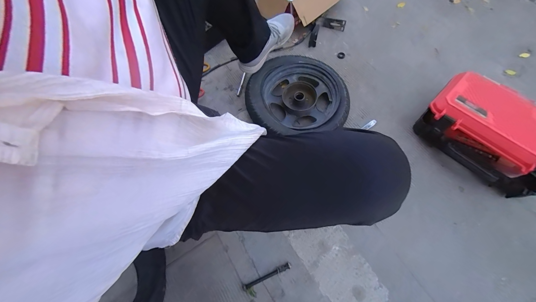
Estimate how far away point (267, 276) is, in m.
0.623
